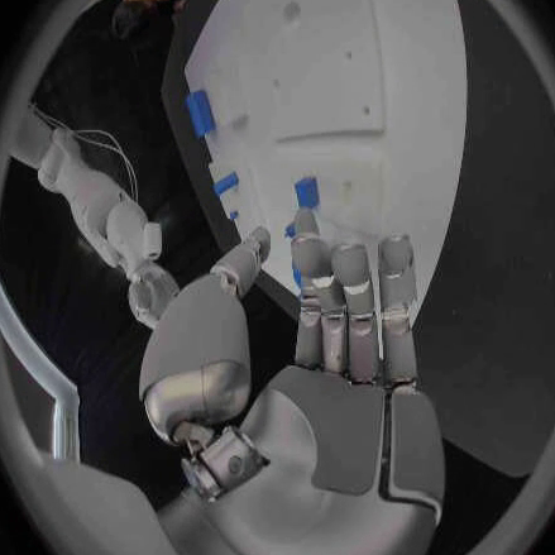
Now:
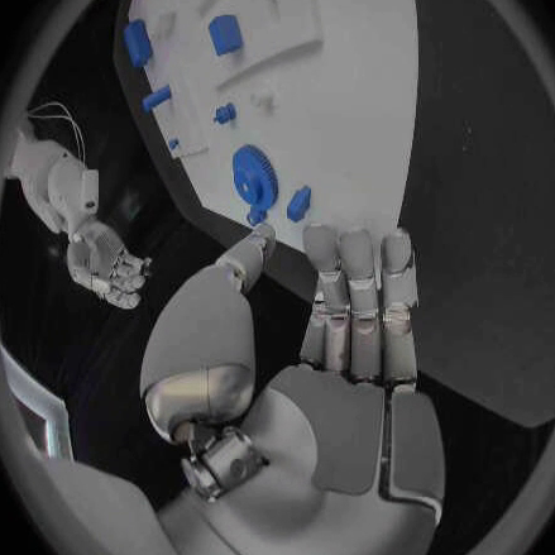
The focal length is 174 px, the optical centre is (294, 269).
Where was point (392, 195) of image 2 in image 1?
[410, 319]
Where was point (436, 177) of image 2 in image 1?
[440, 316]
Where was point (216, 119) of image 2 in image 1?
[287, 233]
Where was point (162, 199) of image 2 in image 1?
[196, 222]
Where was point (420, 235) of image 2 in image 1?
[426, 341]
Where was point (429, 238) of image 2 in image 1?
[432, 344]
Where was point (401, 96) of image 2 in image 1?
[426, 275]
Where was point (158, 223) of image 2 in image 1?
[191, 243]
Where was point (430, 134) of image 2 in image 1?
[440, 295]
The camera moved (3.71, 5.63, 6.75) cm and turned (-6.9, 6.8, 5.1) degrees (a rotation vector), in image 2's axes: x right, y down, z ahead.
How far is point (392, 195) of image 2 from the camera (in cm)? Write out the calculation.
In image 1: (410, 319)
Lens distortion: too large to triangulate
Depth ≈ 11.2 cm
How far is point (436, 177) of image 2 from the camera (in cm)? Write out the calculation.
In image 1: (440, 316)
Lens distortion: too large to triangulate
Depth ≈ 8.5 cm
